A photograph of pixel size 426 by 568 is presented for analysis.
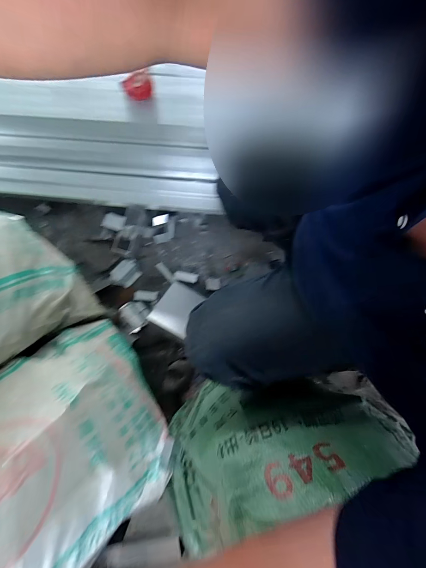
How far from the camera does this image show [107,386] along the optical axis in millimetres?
544

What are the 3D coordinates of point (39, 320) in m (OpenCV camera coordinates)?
(-0.388, 0.081, 0.595)

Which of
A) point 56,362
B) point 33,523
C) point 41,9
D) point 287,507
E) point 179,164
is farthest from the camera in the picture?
point 179,164

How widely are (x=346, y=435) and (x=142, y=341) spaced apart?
0.60 m

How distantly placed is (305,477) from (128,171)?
0.88 meters

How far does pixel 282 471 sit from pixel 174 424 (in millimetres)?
382

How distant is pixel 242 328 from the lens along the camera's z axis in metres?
0.42

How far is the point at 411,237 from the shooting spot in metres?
0.21

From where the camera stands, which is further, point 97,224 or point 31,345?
point 97,224

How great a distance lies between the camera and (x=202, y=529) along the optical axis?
1.489 feet

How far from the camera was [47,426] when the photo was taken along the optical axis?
0.42 metres

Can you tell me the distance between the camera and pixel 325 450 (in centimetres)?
40.1

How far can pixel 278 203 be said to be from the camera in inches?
23.28

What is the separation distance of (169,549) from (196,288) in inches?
25.82

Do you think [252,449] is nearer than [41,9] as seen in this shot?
No

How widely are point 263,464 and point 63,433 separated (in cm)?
32.3

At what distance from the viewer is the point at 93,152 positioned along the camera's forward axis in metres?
0.78

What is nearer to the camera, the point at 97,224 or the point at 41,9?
the point at 41,9

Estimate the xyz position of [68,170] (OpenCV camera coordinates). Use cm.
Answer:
(-45.7, -35.8, 83.6)

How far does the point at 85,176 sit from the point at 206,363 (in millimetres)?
725

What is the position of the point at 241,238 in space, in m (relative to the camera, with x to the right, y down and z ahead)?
(0.099, -0.156, 0.907)

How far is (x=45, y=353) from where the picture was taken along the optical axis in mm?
620

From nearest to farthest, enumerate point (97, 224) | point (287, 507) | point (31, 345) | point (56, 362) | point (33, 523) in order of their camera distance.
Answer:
1. point (287, 507)
2. point (33, 523)
3. point (56, 362)
4. point (31, 345)
5. point (97, 224)
